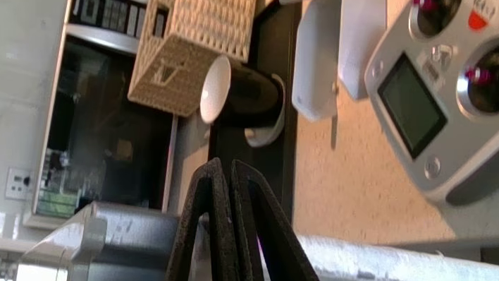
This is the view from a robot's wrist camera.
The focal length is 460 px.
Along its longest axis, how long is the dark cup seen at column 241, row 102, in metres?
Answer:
Approximately 0.114m.
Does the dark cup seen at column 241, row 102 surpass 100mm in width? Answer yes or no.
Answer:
No
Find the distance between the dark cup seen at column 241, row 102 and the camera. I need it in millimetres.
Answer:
I'd estimate 605mm.
